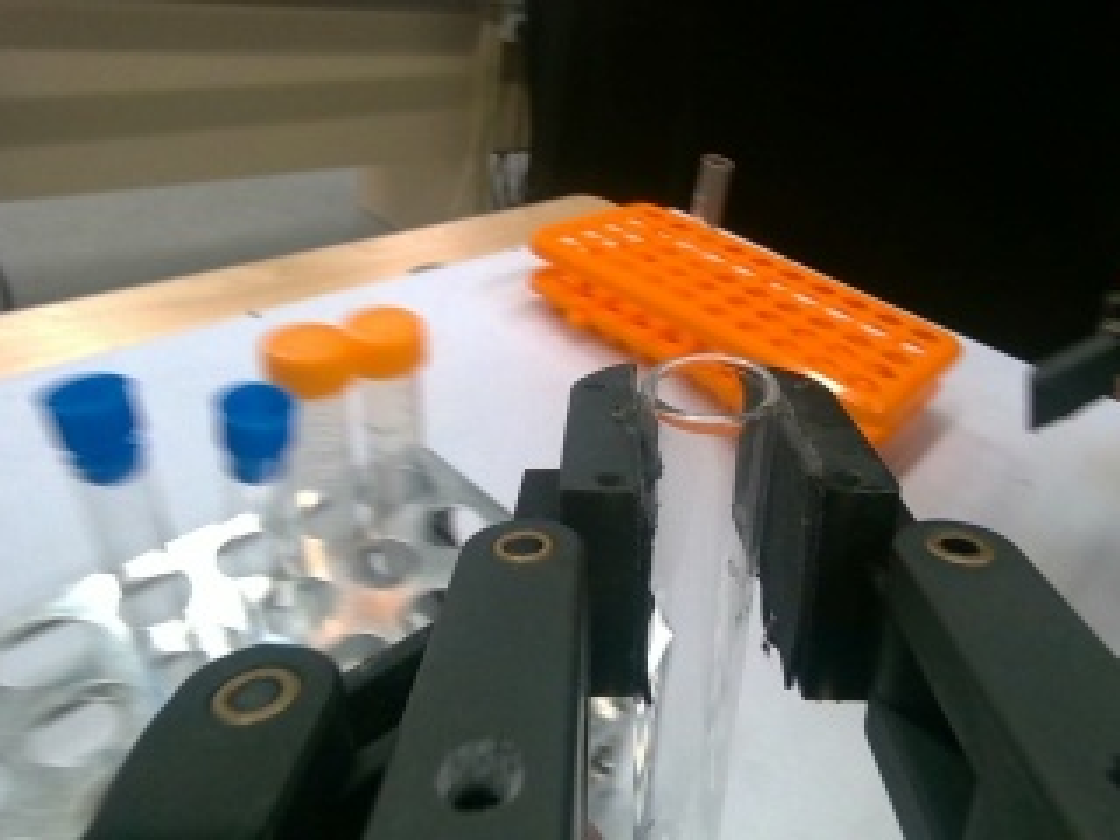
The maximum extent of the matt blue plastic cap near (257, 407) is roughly 2.2cm.
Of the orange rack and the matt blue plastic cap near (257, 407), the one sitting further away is the orange rack.
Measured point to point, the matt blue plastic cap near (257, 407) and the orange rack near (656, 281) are 30.7cm apart.
